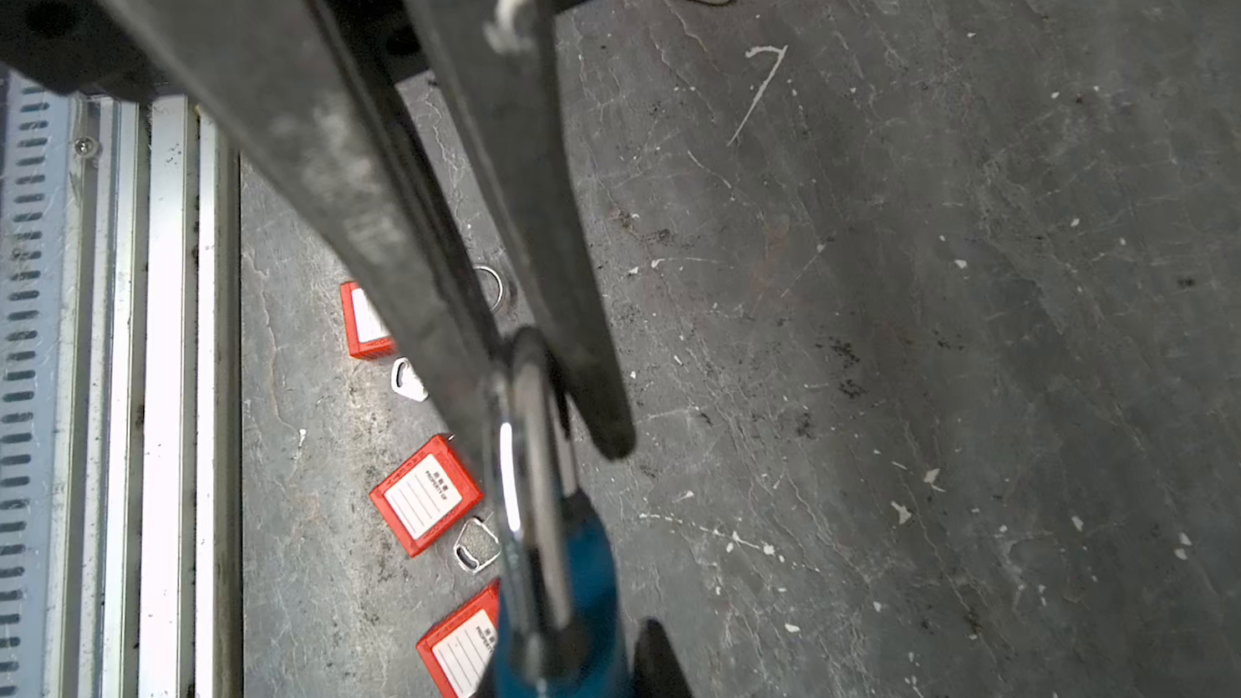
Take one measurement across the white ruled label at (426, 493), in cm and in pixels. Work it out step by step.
True size ≈ 3.1 cm
Edge pixels: (398, 516), (448, 476)
Apparent size = √((448 - 398)² + (516 - 476)²) = 64 px
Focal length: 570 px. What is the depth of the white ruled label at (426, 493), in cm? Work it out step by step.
Depth = focal length · true size / apparent size = 570 · 3.1 / 64 = 27.6 cm
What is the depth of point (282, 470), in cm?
30.8
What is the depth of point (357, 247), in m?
0.058
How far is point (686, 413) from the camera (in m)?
0.308
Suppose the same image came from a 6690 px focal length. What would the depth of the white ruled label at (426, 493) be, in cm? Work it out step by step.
Depth = focal length · true size / apparent size = 6690 · 3.1 / 64 = 324.0 cm
